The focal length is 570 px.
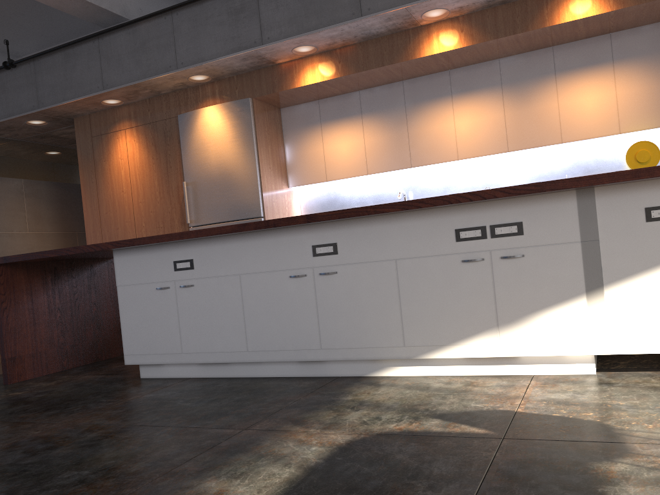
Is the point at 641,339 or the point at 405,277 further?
the point at 405,277

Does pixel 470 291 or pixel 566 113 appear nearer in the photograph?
pixel 470 291

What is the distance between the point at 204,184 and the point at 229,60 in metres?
1.32

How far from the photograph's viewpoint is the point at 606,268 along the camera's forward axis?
272 centimetres

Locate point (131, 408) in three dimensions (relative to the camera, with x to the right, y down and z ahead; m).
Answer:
(-1.21, 0.81, 3.10)

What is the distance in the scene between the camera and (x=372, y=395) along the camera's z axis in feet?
9.34

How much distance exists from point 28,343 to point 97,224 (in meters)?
2.69

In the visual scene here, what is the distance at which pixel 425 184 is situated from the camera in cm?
603

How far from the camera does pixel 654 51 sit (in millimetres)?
4923

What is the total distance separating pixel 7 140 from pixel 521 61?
257 inches

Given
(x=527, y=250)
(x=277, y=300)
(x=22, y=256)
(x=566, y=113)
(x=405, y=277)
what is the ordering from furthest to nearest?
(x=566, y=113) > (x=22, y=256) > (x=277, y=300) > (x=405, y=277) > (x=527, y=250)

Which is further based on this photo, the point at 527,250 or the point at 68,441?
the point at 527,250

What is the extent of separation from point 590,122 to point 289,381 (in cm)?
364

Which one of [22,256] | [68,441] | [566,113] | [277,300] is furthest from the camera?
[566,113]

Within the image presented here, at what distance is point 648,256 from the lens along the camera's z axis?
2.65 m

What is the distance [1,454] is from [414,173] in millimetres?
4557

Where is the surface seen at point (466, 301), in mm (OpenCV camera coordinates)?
(591, 220, 2993)

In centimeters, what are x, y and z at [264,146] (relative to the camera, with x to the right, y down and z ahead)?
(-95, -120, 604)

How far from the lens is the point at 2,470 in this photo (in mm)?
2244

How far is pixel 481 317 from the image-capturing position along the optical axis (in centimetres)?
297

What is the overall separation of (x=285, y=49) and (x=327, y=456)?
435 cm

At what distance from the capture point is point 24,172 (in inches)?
304

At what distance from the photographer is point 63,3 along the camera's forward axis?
562cm
